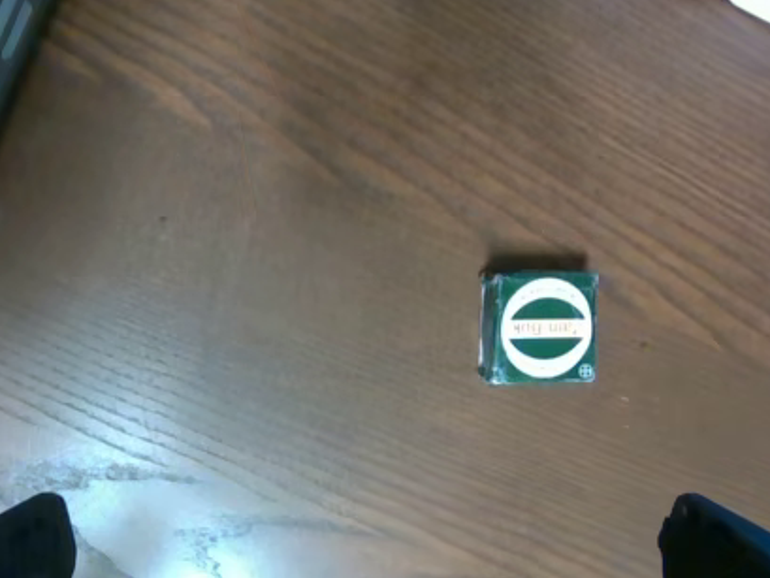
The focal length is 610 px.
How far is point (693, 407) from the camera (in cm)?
39.3
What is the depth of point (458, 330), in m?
0.362
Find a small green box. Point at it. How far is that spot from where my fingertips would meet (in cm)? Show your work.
Where the fingertips would meet: at (355, 532), depth ≈ 9.5 cm
Small green box: at (539, 304), depth ≈ 34.2 cm
Forward = object depth - fingertip depth = 34.2 - 9.5 = 24.7 cm
Right of the fingertips ≈ 10.1 cm
Down from the fingertips ≈ -4.0 cm
Total distance = √(forward² + right² + down²) = √(24.7² + 10.1² + (-4.0)²) = 27.0 cm
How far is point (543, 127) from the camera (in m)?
0.364
